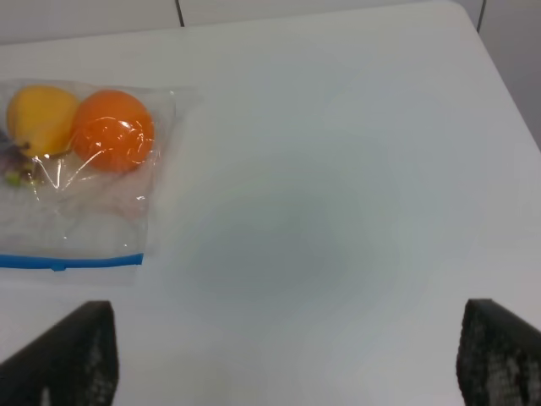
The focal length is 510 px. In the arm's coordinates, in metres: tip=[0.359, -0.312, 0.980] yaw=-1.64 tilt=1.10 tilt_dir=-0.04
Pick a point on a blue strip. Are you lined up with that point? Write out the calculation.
Blue strip: pixel (29, 262)
Going straight down, the gripper lands: below the picture
Offset right in the picture ≈ -0.222 m
Offset up in the picture ≈ 0.192 m
Picture right, in the arm's axes = (cos(yaw), sin(yaw)) = (cos(-1.64), sin(-1.64)) = (-0.069, -0.998)
Picture up, in the arm's axes = (-sin(yaw), cos(yaw)) = (0.998, -0.069)
Move = offset right · picture right + offset up · picture up = -0.222 · (-0.069, -0.998) + 0.192 · (0.998, -0.069) = (0.207, 0.208) m
New position = tip + move = (0.359, -0.312) + (0.207, 0.208) = (0.566, -0.104) m
Length of the move = √(0.207² + 0.208²) = 0.293 m
Lined up (within 0.02 m)? 0.293 ≥ 0.02, so no
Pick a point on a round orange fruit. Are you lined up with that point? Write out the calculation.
Round orange fruit: pixel (113, 126)
Going straight down, the gripper lands: below the picture
Offset right in the picture ≈ -0.158 m
Offset up in the picture ≈ 0.308 m
Picture right, in the arm's axes = (cos(yaw), sin(yaw)) = (cos(-1.64), sin(-1.64)) = (-0.069, -0.998)
Picture up, in the arm's axes = (-sin(yaw), cos(yaw)) = (0.998, -0.069)
Move = offset right · picture right + offset up · picture up = -0.158 · (-0.069, -0.998) + 0.308 · (0.998, -0.069) = (0.318, 0.136) m
New position = tip + move = (0.359, -0.312) + (0.318, 0.136) = (0.677, -0.176) m
Length of the move = √(0.318² + 0.136²) = 0.346 m
Lined up (within 0.02 m)? 0.346 ≥ 0.02, so no
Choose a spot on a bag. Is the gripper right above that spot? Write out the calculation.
Bag: pixel (81, 144)
Going straight down, the gripper lands: below the picture
Offset right in the picture ≈ -0.190 m
Offset up in the picture ≈ 0.300 m
Picture right, in the arm's axes = (cos(yaw), sin(yaw)) = (cos(-1.64), sin(-1.64)) = (-0.069, -0.998)
Picture up, in the arm's axes = (-sin(yaw), cos(yaw)) = (0.998, -0.069)
Move = offset right · picture right + offset up · picture up = -0.190 · (-0.069, -0.998) + 0.300 · (0.998, -0.069) = (0.313, 0.169) m
New position = tip + move = (0.359, -0.312) + (0.313, 0.169) = (0.672, -0.143) m
Length of the move = √(0.313² + 0.169²) = 0.356 m
Lined up (within 0.02 m)? 0.356 ≥ 0.02, so no
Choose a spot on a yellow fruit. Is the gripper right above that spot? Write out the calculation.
Yellow fruit: pixel (40, 110)
Going straight down, the gripper lands: below the picture
Offset right in the picture ≈ -0.226 m
Offset up in the picture ≈ 0.322 m
Picture right, in the arm's axes = (cos(yaw), sin(yaw)) = (cos(-1.64), sin(-1.64)) = (-0.069, -0.998)
Picture up, in the arm's axes = (-sin(yaw), cos(yaw)) = (0.998, -0.069)
Move = offset right · picture right + offset up · picture up = -0.226 · (-0.069, -0.998) + 0.322 · (0.998, -0.069) = (0.337, 0.203) m
New position = tip + move = (0.359, -0.312) + (0.337, 0.203) = (0.696, -0.109) m
Length of the move = √(0.337² + 0.203²) = 0.393 m
Lined up (within 0.02 m)? 0.393 ≥ 0.02, so no
